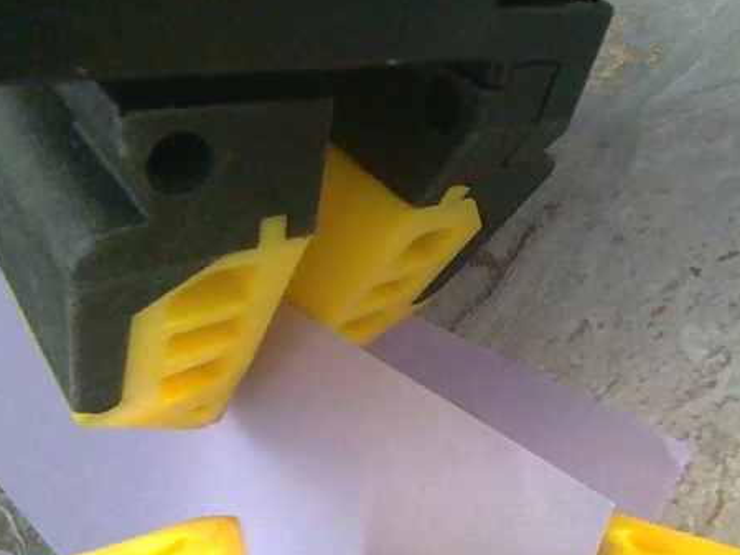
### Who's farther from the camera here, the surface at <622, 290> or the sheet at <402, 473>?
the surface at <622, 290>

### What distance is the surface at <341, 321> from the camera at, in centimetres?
10.3 centimetres

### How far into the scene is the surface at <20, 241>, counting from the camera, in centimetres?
7.2 centimetres

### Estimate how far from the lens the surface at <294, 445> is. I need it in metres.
0.099 metres

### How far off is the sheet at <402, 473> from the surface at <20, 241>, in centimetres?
5.6 centimetres

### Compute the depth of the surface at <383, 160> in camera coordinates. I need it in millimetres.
83 millimetres

